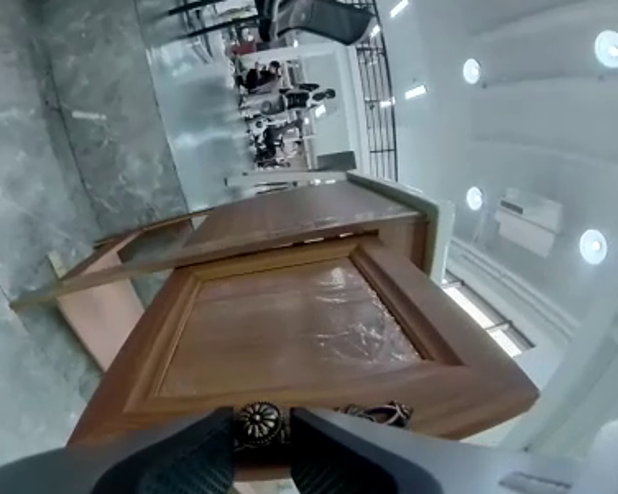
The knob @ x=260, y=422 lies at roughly 8.1 centimeters from the camera.
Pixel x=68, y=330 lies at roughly 29.4 centimeters from the camera.
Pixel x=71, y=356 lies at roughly 27.9 centimeters from the camera.
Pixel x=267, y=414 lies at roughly 8.3 centimeters from the camera.
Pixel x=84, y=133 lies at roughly 43.8 centimeters from the camera.
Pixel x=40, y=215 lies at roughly 32.7 centimeters from the camera.
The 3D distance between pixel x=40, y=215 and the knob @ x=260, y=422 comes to 58.1 centimeters.
